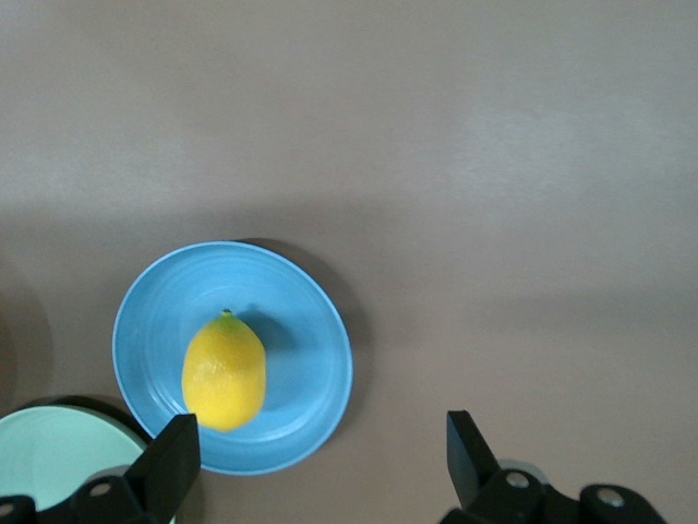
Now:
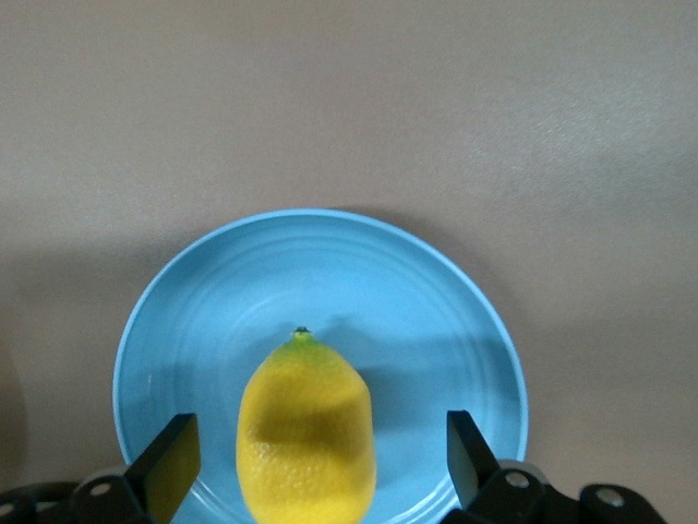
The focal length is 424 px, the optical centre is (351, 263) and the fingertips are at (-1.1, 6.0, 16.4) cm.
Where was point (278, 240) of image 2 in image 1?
[218, 256]
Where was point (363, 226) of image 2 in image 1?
[268, 256]
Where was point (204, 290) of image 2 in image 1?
[172, 282]
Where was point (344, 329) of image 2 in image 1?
[255, 311]
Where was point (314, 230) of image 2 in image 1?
[240, 252]
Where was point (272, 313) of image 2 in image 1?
[213, 298]
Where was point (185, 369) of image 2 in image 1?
[158, 326]
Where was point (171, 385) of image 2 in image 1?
[149, 334]
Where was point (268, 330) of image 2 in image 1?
[210, 308]
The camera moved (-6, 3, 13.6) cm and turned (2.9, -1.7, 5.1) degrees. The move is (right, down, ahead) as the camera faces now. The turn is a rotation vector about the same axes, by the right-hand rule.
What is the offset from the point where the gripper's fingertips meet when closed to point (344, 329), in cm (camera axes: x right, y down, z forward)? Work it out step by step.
In image 1: (255, 311)
Lens distortion: small
Corrected for the turn = (255, 311) rotated by (-2.9, 1.7, -5.1) degrees = (273, 340)
Parallax in x = 273 - 344 = -71 px
Pixels from centre = 273 - 351 = -78 px
Depth = (focal length * move right - pixels from centre * move ahead) / parallax = (424 * (-6) - (-78) * 13.6) / (-71) = (-2544 - (-1060.8)) / (-71) = -1483.2 / (-71) = 20.9 cm
Right of the camera = (x - centre x) * depth / focal length = (344 - 351) * 20.9 / 424 = -0.3 cm
Down from the camera = (y - centre y) * depth / focal length = (329 - 263) * 20.9 / 424 = 3.3 cm
From the fingertips = (right, down, depth) - fingertips = (-0.3, 3.3, 20.9) - (-1.1, 6.0, 16.4) = (0.8, -2.7, 4.5) cm
Would the fingertips close on that exact spot? no
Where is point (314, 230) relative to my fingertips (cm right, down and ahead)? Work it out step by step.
In image 1: (240, 252)
Lens distortion: small
Corrected for the turn = (240, 252) rotated by (-2.9, 1.7, -5.1) degrees = (254, 283)
Parallax in x = 254 - 314 = -60 px
Pixels from centre = 254 - 351 = -97 px
Depth = (focal length * move right - pixels from centre * move ahead) / parallax = (424 * (-6) - (-97) * 13.6) / (-60) = (-2544 - (-1319.2)) / (-60) = -1224.8 / (-60) = 20.4 cm
Right of the camera = (x - centre x) * depth / focal length = (314 - 351) * 20.4 / 424 = -1.8 cm
Down from the camera = (y - centre y) * depth / focal length = (230 - 263) * 20.4 / 424 = -1.6 cm
From the fingertips = (right, down, depth) - fingertips = (-1.8, -1.6, 20.4) - (-1.1, 6.0, 16.4) = (-0.7, -7.6, 4.0) cm
Would the fingertips close on that exact spot? no
